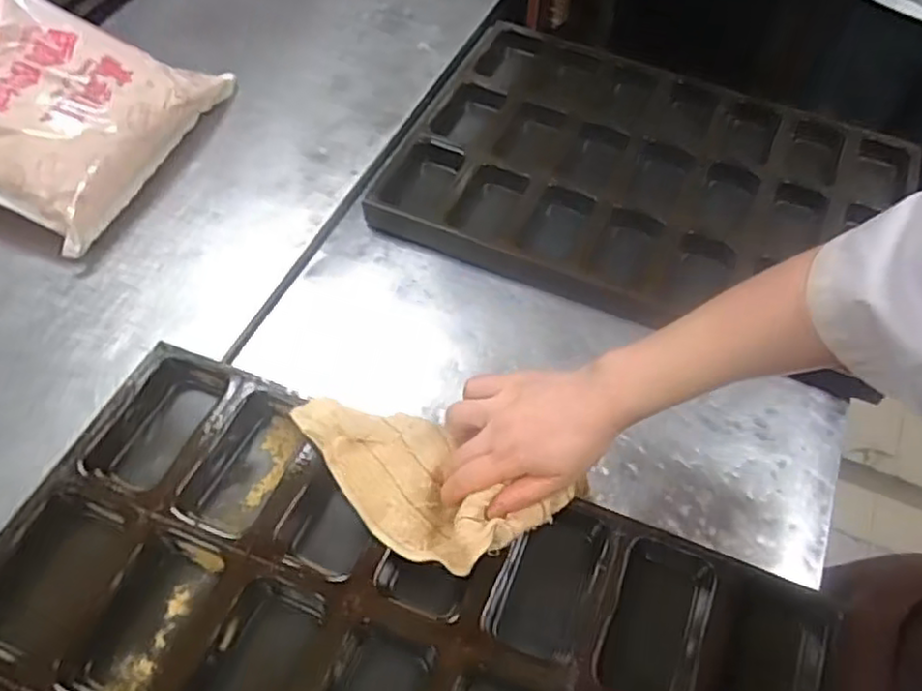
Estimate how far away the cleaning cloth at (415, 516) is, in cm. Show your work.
Edge pixels: (294, 408), (549, 523)
Actual span ~ 21.5 cm
Apparent span = sqrt((549 - 294)**2 + (523 - 408)**2) = 280 px
Focal length ~ 680 px
Distance = focal length * actual span / apparent span = 680 * 21.5 / 280 = 52.2 cm
